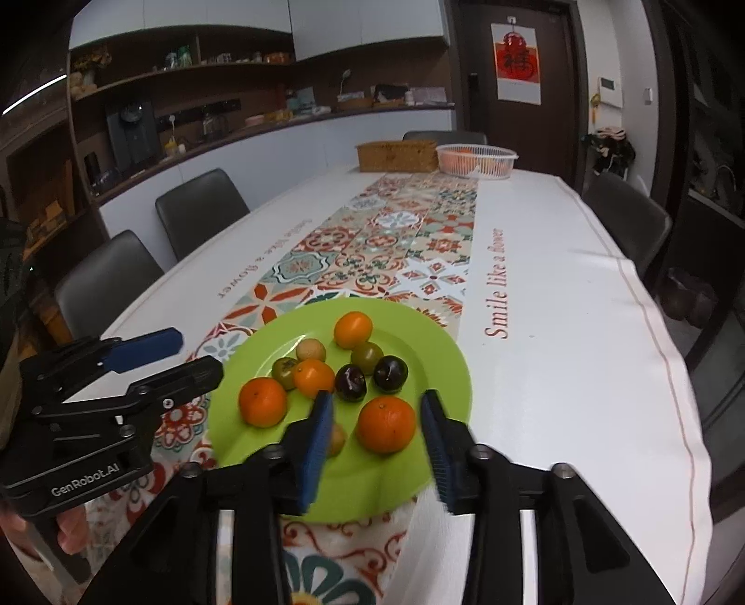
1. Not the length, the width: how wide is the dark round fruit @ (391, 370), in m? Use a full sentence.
The true width of the dark round fruit @ (391, 370) is 0.026 m.
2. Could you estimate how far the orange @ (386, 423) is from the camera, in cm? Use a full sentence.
The orange @ (386, 423) is at a depth of 17.4 cm.
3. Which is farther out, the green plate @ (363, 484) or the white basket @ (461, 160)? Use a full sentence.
Given the green plate @ (363, 484) and the white basket @ (461, 160), the farther one from the lens is the white basket.
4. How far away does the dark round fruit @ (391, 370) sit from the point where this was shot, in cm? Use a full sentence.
The distance between the lens and the dark round fruit @ (391, 370) is 21.6 cm.
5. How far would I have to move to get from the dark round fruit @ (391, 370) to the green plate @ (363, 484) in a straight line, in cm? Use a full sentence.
As the crow flies, the dark round fruit @ (391, 370) to the green plate @ (363, 484) is 8.8 cm.
